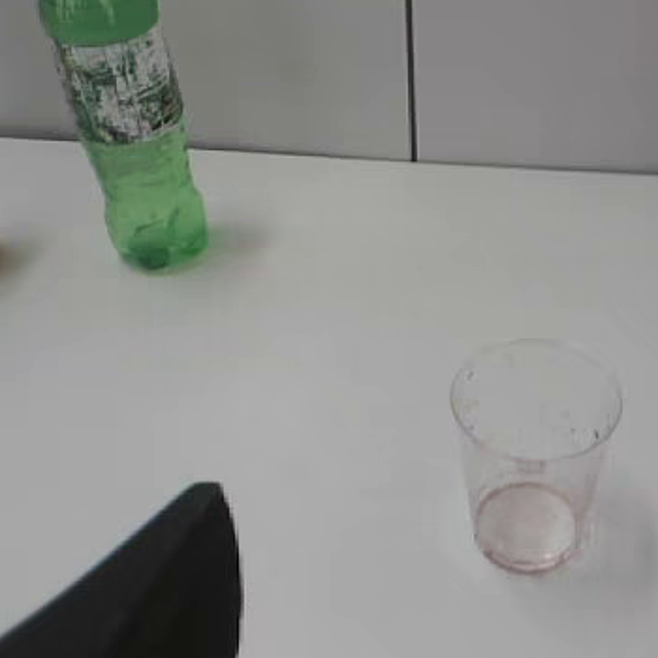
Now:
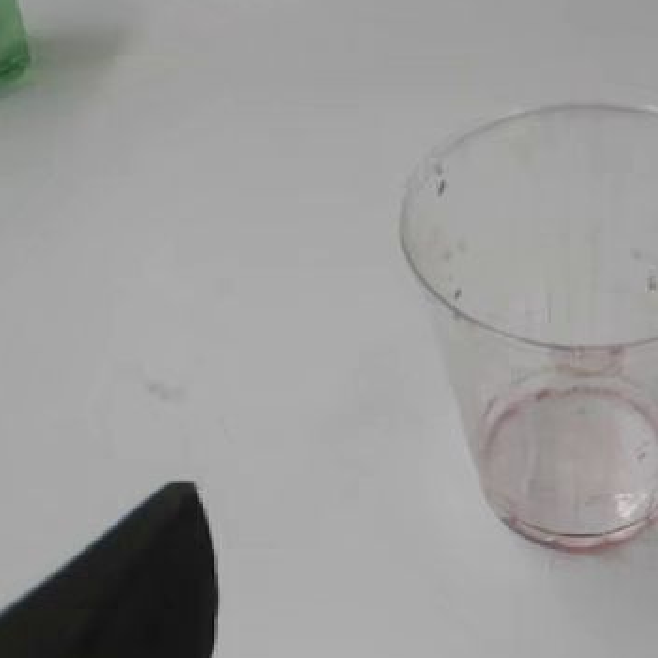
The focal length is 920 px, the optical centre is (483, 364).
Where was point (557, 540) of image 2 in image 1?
[512, 565]
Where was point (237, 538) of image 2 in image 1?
[337, 551]
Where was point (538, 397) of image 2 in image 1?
[508, 486]
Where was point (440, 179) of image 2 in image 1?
[470, 371]
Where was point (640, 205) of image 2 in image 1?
[569, 392]
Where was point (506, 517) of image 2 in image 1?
[486, 551]
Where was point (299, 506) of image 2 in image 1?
[372, 537]
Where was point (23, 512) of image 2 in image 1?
hidden
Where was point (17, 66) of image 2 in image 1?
[199, 248]
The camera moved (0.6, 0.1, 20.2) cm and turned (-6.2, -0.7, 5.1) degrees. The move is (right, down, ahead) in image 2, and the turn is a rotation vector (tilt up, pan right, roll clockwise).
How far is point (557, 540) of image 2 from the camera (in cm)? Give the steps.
In image 1: (512, 565)
Lens distortion: small
With the camera's turn undone = (512, 565) rotated by (6.2, 0.7, -5.1) degrees = (536, 459)
Parallax in y = 459 - 540 = -81 px
Pixels from centre = 459 - 364 = 95 px
Depth = (focal length × move down - pixels from centre × move ahead) / parallax = (920 × 0.1 - 95 × 20.2) / (-81) = (92 - 1919) / (-81) = -1827 / (-81) = 22.6 cm
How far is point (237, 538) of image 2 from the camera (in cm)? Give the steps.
In image 1: (337, 551)
Lens distortion: small
With the camera's turn undone = (337, 551) rotated by (6.2, 0.7, -5.1) degrees = (363, 461)
Parallax in x = 363 - 237 = 126 px
Pixels from centre = 363 - 483 = -120 px
Depth = (focal length × move right - pixels from centre × move ahead) / parallax = (920 × 0.6 - (-120) × 20.2) / 126 = (552 - (-2424)) / 126 = 2976 / 126 = 23.6 cm
